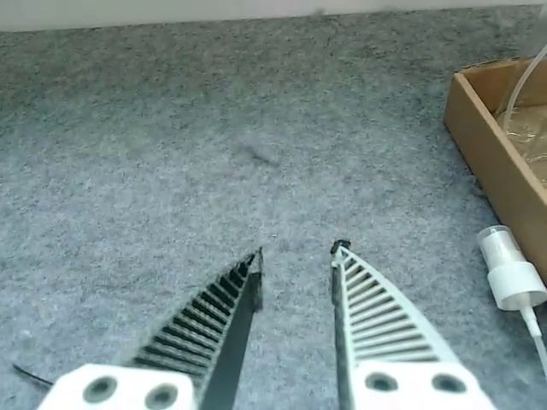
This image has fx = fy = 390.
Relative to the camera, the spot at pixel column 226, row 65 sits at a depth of 13.7 inches.
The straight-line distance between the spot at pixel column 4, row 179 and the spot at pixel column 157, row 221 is 5.4 inches.
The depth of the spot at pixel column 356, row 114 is 11.6 inches.
